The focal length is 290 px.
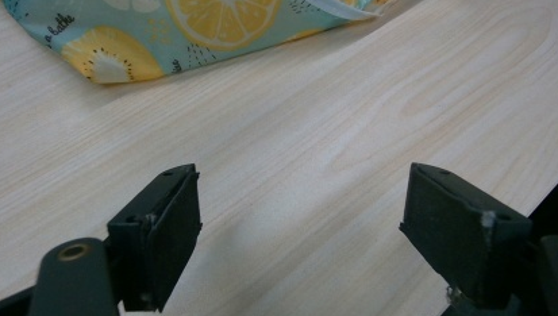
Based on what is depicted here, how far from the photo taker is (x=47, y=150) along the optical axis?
13.7cm

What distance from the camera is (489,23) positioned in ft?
0.574

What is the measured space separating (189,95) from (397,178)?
109 mm

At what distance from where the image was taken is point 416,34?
17.1cm

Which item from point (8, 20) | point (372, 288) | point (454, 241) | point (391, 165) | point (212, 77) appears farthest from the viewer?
point (8, 20)

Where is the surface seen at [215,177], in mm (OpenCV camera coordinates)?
(-28, 9, 131)

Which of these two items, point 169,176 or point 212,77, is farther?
point 212,77

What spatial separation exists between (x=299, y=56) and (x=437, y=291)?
12.9 centimetres

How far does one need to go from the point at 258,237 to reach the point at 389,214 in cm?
5.6

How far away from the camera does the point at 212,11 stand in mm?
138

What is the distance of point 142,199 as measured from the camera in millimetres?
72

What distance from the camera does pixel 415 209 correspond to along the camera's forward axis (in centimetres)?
8.9

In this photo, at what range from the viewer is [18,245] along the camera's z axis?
0.117 meters

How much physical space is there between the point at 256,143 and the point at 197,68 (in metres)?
0.058

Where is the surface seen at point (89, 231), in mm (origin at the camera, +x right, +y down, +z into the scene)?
(-78, 30, 120)

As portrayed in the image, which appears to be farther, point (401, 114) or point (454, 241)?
point (401, 114)

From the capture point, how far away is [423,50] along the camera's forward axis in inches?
6.50

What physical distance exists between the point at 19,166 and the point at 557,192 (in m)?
0.244

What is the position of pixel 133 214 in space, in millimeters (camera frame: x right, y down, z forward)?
(-32, 12, 65)

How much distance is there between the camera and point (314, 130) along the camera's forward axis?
0.142 meters

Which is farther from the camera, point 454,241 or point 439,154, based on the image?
point 439,154

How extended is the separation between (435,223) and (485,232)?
0.055 feet

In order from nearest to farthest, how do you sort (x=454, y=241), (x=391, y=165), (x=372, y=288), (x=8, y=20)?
1. (x=454, y=241)
2. (x=372, y=288)
3. (x=391, y=165)
4. (x=8, y=20)
